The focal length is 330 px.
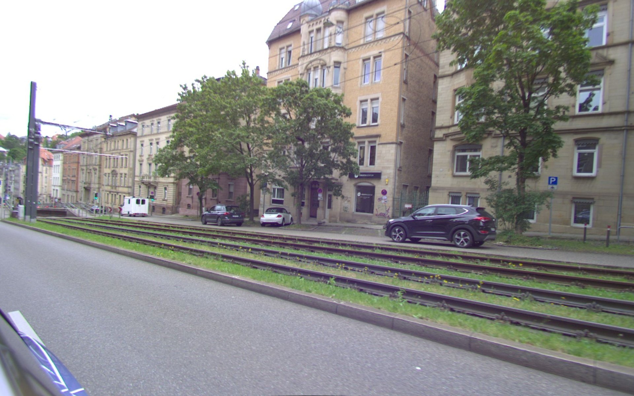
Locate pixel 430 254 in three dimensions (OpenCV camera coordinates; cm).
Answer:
(338, 159, 937)

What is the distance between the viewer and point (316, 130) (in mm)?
21168

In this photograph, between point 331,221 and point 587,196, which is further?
point 331,221

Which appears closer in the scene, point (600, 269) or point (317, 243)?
point (600, 269)

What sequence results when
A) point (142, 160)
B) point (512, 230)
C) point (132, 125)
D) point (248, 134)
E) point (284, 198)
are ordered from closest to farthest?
point (512, 230), point (248, 134), point (284, 198), point (142, 160), point (132, 125)

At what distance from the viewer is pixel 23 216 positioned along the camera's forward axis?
2665 cm

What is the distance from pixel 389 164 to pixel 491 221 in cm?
1371

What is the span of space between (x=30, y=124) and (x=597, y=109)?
38156 mm

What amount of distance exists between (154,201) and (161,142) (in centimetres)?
935

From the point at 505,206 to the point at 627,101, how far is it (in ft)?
29.2

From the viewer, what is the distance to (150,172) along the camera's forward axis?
54.6 m

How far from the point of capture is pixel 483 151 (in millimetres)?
20867

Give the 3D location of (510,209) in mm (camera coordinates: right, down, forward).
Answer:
(8918, 551, 14766)

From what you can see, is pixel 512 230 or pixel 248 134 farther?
pixel 248 134

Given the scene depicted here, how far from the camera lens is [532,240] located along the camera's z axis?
45.2 feet

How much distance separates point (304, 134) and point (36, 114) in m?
22.3

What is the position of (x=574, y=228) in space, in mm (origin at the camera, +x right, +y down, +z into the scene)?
(14052, 1633, 17681)

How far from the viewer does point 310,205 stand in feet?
100

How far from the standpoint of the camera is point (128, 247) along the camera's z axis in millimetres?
9425

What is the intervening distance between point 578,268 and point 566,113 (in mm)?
14922

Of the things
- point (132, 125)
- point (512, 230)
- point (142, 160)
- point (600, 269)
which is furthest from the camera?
point (132, 125)

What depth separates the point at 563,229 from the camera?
18.0 metres

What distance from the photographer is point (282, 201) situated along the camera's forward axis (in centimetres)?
3325
